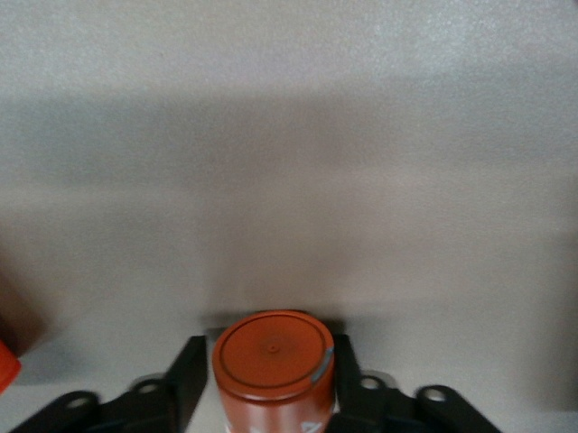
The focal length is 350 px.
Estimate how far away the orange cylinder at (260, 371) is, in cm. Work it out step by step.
Physical span ≈ 4.1 cm
Edges: (214, 371), (333, 371)
Apparent span = 333 - 214 = 119 px
Distance from the camera = focal length · physical span / apparent span = 350 · 4.1 / 119 = 12.1 cm
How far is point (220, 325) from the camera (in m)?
0.15
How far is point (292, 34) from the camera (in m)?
0.11
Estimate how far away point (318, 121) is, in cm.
11.8
